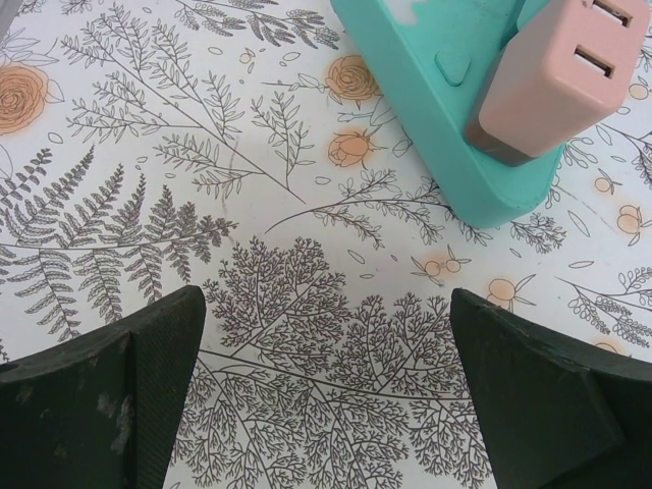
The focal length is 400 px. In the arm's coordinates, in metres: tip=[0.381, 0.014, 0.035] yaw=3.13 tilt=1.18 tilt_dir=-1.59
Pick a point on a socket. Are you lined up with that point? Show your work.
Socket: at (428, 112)
Going straight down, the gripper lands at: (326, 305)
Gap right in the picture ≈ 0.040 m
Gap up in the picture ≈ 0.070 m
Picture right, in the arm's axes = (cos(yaw), sin(yaw)) = (cos(3.13), sin(3.13)) = (-1.000, 0.012)
Picture up, in the arm's axes = (-sin(yaw), cos(yaw)) = (-0.012, -1.000)
Move = gap right · picture right + gap up · picture up = 0.040 · (-1.000, 0.012) + 0.070 · (-0.012, -1.000) = (-0.041, -0.070) m
Target = tip + move = (0.381, 0.014) + (-0.041, -0.070) = (0.340, -0.056) m
Length of the move = √((-0.041)² + (-0.070)²) = 0.081 m
Lined up (within 0.02 m)? 0.081 ≥ 0.02, so no
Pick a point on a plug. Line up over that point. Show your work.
Plug: at (555, 87)
Going straight down, the gripper lands at: (326, 305)
Gap right in the picture ≈ 0.063 m
Gap up in the picture ≈ 0.047 m
Picture right, in the arm's axes = (cos(yaw), sin(yaw)) = (cos(3.13), sin(3.13)) = (-1.000, 0.012)
Picture up, in the arm's axes = (-sin(yaw), cos(yaw)) = (-0.012, -1.000)
Move = gap right · picture right + gap up · picture up = 0.063 · (-1.000, 0.012) + 0.047 · (-0.012, -1.000) = (-0.064, -0.046) m
Target = tip + move = (0.381, 0.014) + (-0.064, -0.046) = (0.317, -0.032) m
Length of the move = √((-0.064)² + (-0.046)²) = 0.079 m
Lined up already (within 0.02 m)? 0.079 ≥ 0.02, so no
